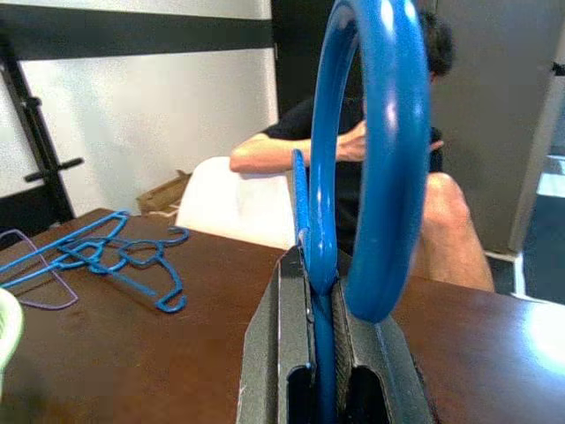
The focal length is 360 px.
the spot at pixel column 342, row 300 distance from lens	77 mm
lens-to-spot at pixel column 17, row 255 distance	659 mm
the spot at pixel column 206, row 224 range from camera	856 mm
the spot at pixel column 78, row 309 depth estimate	517 mm
